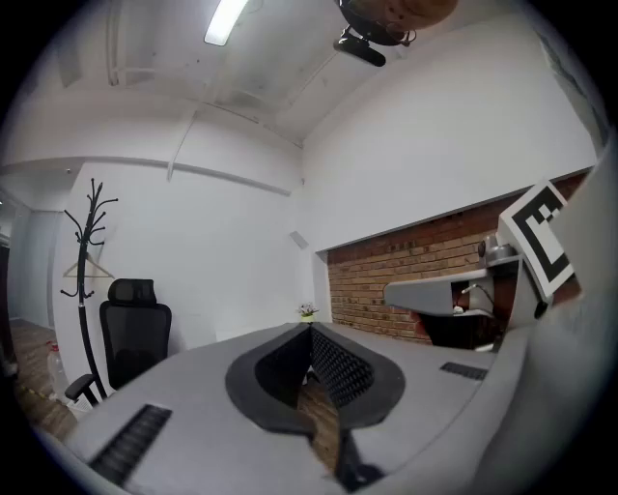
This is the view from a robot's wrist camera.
Comparing how far pixel (185, 189) and pixel (249, 190) are from the camera, the farther is pixel (249, 190).
Weighing pixel (313, 242) against pixel (355, 311) for camera distance, the nearer is pixel (355, 311).
Of pixel (330, 275) and pixel (265, 294), nearest the camera position is pixel (265, 294).
Taking depth into account, pixel (185, 189) and pixel (330, 275) are 1.72 m apart.
